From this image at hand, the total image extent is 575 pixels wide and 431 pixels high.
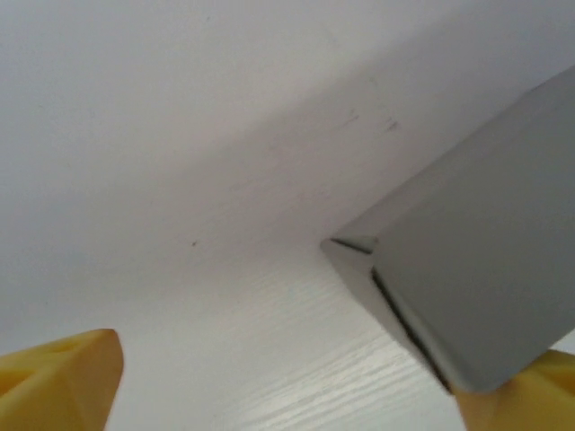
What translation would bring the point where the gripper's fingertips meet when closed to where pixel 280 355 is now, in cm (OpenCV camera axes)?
(-0.4, 4.1, 9.7)

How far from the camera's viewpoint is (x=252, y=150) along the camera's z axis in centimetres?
19.4

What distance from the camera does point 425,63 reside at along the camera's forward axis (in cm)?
19.6

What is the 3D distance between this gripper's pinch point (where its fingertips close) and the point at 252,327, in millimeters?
103

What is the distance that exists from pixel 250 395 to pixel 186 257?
0.08 metres

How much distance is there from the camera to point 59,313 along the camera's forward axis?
191 millimetres

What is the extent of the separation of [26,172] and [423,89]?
0.23 m

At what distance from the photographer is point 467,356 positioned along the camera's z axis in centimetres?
7.2

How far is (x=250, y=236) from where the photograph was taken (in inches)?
7.57

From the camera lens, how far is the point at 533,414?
0.212 feet

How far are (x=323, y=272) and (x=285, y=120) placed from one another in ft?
0.28

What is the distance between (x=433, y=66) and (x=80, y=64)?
198 mm

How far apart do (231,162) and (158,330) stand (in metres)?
0.10

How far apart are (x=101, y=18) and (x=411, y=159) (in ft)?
0.63

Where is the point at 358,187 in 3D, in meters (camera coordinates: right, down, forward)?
(0.041, -0.016, 0.193)

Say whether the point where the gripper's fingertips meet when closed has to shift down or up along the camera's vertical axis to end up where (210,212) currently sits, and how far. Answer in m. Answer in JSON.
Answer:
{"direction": "up", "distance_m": 0.036}

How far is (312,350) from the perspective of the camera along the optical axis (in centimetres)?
19.0

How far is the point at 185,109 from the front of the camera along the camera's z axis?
19.5 centimetres

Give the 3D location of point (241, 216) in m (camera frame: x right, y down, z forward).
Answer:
(-0.023, 0.001, 0.193)

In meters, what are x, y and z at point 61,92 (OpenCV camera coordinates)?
(-0.125, -0.069, 0.195)

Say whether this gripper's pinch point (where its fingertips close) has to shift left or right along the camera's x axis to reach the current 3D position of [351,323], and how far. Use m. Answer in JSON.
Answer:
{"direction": "right", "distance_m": 0.035}

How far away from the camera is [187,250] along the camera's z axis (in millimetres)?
192
